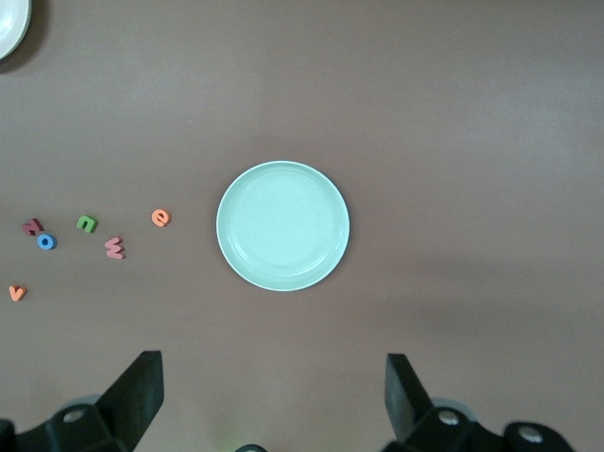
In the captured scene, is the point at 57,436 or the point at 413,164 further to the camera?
the point at 413,164

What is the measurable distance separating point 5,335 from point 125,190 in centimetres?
34.1

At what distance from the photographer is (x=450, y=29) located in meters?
0.530

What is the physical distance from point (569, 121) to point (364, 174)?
0.306 m

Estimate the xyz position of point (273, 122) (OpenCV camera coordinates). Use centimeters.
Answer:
(-4.2, -15.4, 56.3)

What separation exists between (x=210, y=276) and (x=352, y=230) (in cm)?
23.7

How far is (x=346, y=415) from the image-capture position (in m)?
0.650

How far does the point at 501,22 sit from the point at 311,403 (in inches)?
25.92

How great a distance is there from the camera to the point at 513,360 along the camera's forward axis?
2.034 ft

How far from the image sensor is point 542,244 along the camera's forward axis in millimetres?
583

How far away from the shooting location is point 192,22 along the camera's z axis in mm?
540

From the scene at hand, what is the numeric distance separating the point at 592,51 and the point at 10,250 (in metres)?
0.936

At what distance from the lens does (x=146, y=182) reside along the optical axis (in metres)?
0.588

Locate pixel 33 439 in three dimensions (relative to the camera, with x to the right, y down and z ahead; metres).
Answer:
(-0.073, 0.058, 0.103)

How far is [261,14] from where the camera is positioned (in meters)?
0.535

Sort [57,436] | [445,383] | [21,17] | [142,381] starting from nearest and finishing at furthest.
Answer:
[57,436]
[142,381]
[21,17]
[445,383]

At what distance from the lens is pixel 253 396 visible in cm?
65.0

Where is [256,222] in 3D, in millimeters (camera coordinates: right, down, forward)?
(-70, -6, 587)

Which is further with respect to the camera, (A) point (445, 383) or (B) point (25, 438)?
(A) point (445, 383)

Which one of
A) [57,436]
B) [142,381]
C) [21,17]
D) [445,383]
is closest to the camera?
[57,436]

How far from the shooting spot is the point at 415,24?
530 mm

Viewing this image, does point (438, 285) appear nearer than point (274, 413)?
Yes

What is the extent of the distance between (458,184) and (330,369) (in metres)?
0.362
